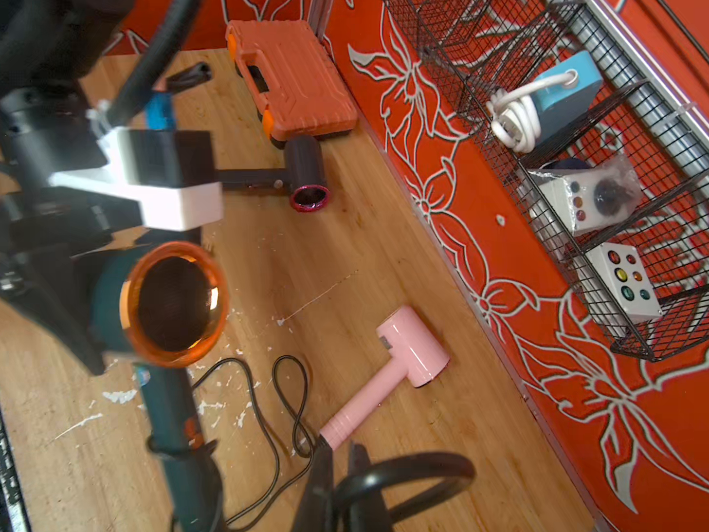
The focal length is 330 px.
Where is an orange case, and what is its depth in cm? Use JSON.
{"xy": [304, 105], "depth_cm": 64.4}
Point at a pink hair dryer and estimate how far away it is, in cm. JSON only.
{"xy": [417, 362], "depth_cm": 51.6}
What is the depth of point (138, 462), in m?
0.41
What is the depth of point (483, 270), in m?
0.66
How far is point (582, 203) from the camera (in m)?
0.35
